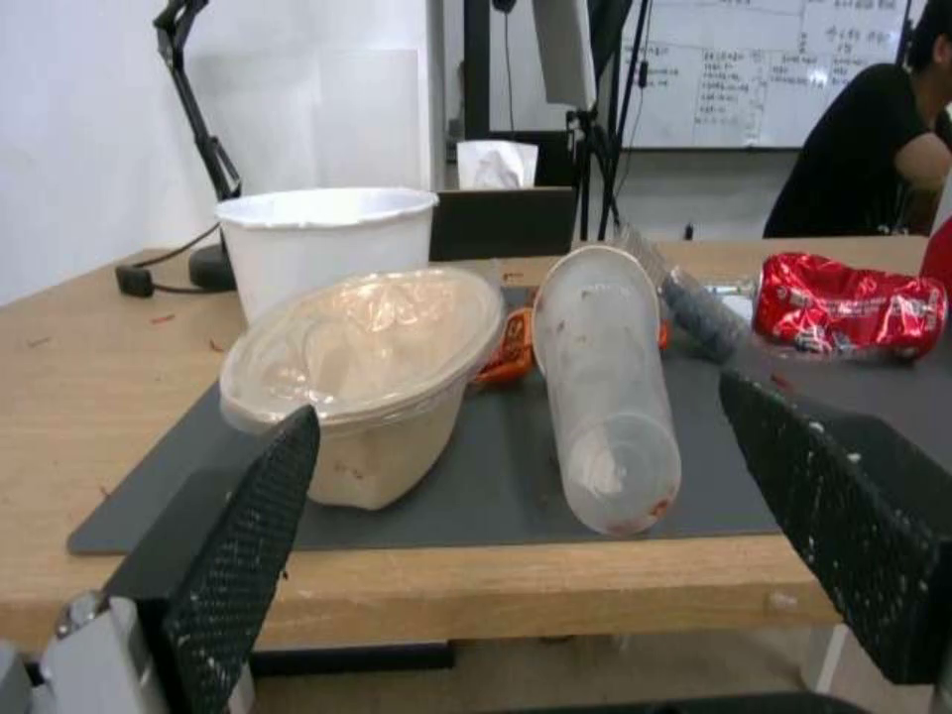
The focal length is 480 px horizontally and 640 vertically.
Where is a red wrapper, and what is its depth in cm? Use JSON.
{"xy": [824, 305], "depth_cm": 42.8}
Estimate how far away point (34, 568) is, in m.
0.236
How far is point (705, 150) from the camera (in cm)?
251.1
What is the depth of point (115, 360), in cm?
43.8
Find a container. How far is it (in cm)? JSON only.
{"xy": [296, 241], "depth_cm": 40.4}
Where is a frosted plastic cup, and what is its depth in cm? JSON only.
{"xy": [596, 320], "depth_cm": 27.5}
